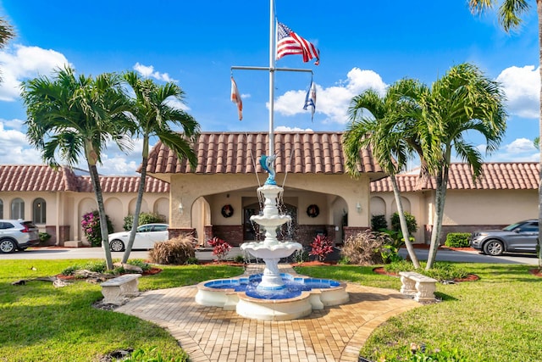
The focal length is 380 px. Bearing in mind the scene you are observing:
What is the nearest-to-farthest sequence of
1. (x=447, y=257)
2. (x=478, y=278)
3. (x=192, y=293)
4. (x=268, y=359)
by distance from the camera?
1. (x=268, y=359)
2. (x=192, y=293)
3. (x=478, y=278)
4. (x=447, y=257)

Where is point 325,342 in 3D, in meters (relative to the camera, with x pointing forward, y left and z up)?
(5.73, -0.82, -2.42)

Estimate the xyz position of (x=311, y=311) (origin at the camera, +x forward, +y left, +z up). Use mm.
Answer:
(7379, -778, -2523)

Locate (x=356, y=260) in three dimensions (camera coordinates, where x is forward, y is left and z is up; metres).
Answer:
(13.55, -3.02, -2.83)

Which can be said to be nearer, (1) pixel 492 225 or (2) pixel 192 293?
(2) pixel 192 293

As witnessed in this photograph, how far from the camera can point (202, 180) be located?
15.1m

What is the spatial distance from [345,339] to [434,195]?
1760 cm

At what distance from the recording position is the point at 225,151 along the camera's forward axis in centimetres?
1534

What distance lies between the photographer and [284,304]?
22.5 ft

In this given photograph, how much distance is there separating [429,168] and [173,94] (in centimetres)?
804

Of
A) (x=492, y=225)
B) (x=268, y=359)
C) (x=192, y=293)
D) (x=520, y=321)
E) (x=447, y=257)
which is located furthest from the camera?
(x=492, y=225)

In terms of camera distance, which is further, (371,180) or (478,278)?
(371,180)

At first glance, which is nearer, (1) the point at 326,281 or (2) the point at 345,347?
(2) the point at 345,347

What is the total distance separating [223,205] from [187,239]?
724cm

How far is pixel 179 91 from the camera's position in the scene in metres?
12.4

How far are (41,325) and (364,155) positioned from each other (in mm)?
11672

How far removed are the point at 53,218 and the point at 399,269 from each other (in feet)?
65.0

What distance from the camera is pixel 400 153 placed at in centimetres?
1162

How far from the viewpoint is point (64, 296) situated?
8.70m

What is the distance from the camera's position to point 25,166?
74.9 ft

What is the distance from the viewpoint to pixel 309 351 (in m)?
5.38

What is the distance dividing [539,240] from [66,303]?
539 inches

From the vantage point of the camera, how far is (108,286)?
7.99 metres
